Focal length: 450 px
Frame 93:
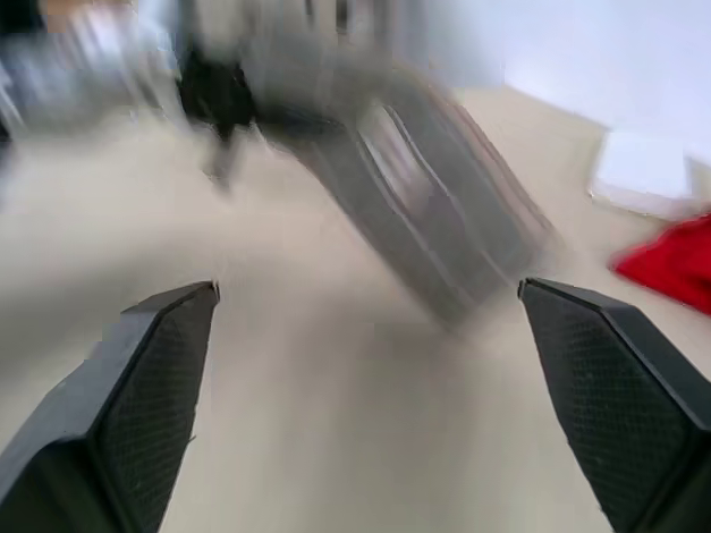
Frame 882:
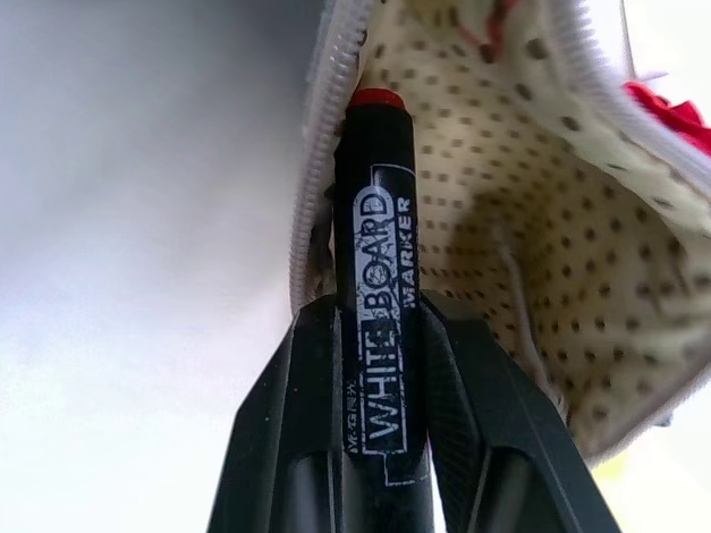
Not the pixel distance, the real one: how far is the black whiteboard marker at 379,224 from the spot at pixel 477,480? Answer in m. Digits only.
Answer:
0.049
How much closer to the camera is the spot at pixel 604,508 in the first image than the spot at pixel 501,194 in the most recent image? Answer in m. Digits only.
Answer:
0.084
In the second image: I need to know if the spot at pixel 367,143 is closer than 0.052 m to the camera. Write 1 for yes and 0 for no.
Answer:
0
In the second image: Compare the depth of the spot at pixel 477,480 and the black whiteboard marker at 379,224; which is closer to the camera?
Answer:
spot at pixel 477,480
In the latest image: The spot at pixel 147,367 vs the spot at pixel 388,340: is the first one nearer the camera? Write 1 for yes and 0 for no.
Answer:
0
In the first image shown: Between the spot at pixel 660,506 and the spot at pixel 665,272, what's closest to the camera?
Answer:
spot at pixel 660,506
